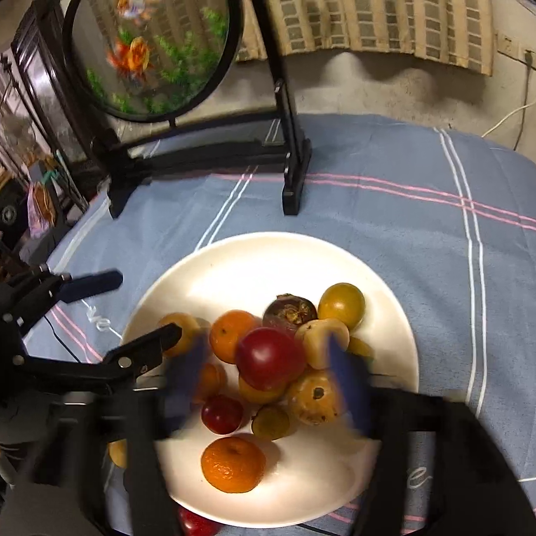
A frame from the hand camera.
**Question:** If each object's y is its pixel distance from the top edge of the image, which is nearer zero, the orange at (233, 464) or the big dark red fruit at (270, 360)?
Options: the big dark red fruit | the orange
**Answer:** the big dark red fruit

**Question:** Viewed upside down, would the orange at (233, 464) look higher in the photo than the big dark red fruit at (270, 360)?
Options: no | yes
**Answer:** yes

